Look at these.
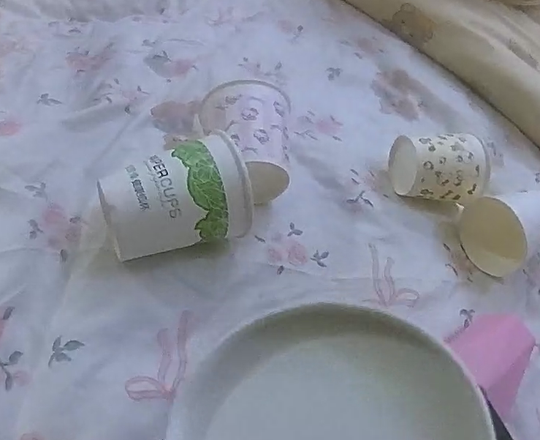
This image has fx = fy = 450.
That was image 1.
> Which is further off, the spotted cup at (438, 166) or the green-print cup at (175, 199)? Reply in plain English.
Looking at the spotted cup at (438, 166) and the green-print cup at (175, 199), the one further back is the spotted cup.
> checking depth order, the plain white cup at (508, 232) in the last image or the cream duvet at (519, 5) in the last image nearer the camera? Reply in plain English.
Of the cream duvet at (519, 5) in the last image and the plain white cup at (508, 232) in the last image, the one nearer the lens is the plain white cup.
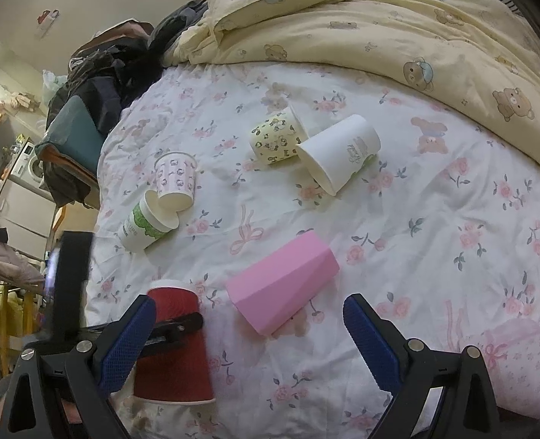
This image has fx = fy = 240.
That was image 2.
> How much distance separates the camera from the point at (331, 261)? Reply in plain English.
Measured from the camera, the point at (331, 261) is 20.4 centimetres away.
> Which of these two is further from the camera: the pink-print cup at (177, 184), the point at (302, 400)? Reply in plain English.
Of the pink-print cup at (177, 184) and the point at (302, 400), the one sitting further away is the pink-print cup at (177, 184).
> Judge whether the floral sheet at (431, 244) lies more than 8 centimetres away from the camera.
yes
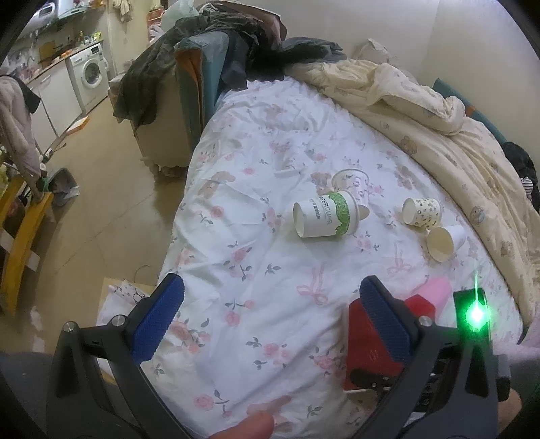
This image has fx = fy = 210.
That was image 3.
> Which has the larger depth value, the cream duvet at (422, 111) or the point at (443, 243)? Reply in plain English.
In this photo, of the cream duvet at (422, 111) and the point at (443, 243), the more distant one is the cream duvet at (422, 111).
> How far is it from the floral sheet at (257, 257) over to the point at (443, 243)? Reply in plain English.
The floral sheet at (257, 257) and the point at (443, 243) sit about 34.9 centimetres from each other.
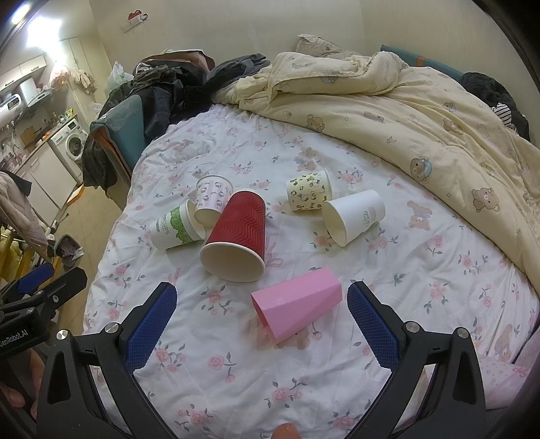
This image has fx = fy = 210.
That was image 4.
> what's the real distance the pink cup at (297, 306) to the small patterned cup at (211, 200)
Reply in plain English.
As the crow flies, the pink cup at (297, 306) to the small patterned cup at (211, 200) is 21.6 centimetres.
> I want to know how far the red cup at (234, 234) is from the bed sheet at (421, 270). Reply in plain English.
From the red cup at (234, 234) to the bed sheet at (421, 270) it is 27.0 centimetres.
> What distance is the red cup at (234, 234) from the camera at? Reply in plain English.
Seen from the camera, the red cup at (234, 234) lies at a depth of 24.9 centimetres.
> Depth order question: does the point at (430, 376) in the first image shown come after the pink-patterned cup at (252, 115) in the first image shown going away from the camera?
no
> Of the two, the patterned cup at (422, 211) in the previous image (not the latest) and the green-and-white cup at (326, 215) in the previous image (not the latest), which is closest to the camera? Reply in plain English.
Of the patterned cup at (422, 211) in the previous image (not the latest) and the green-and-white cup at (326, 215) in the previous image (not the latest), the lower depth value goes to the green-and-white cup.
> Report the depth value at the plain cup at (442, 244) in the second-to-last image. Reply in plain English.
The plain cup at (442, 244) in the second-to-last image lies at roughly 29.7 centimetres from the camera.
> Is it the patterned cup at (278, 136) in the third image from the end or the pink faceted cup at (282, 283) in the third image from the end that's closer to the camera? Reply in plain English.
Between the patterned cup at (278, 136) in the third image from the end and the pink faceted cup at (282, 283) in the third image from the end, the one closer to the camera is the pink faceted cup.
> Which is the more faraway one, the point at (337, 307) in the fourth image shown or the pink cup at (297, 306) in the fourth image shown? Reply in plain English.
Of the point at (337, 307) in the fourth image shown and the pink cup at (297, 306) in the fourth image shown, the more distant from the viewpoint is the point at (337, 307) in the fourth image shown.
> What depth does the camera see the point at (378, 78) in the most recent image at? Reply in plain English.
Seen from the camera, the point at (378, 78) in the most recent image lies at a depth of 43.0 centimetres.
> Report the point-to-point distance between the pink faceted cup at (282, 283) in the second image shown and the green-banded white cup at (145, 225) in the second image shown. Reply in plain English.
Taking depth into account, the pink faceted cup at (282, 283) in the second image shown and the green-banded white cup at (145, 225) in the second image shown are 21.1 centimetres apart.
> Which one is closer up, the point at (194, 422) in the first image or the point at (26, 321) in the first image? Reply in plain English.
In the depth comparison of the point at (194, 422) in the first image and the point at (26, 321) in the first image, the closer one is the point at (194, 422) in the first image.
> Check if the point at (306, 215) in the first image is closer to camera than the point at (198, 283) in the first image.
no
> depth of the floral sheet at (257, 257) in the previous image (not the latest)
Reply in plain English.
Measured from the camera, the floral sheet at (257, 257) in the previous image (not the latest) is 28.2 centimetres away.
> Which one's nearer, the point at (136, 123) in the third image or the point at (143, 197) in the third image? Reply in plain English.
Checking the point at (136, 123) in the third image against the point at (143, 197) in the third image, the one with less depth is the point at (136, 123) in the third image.
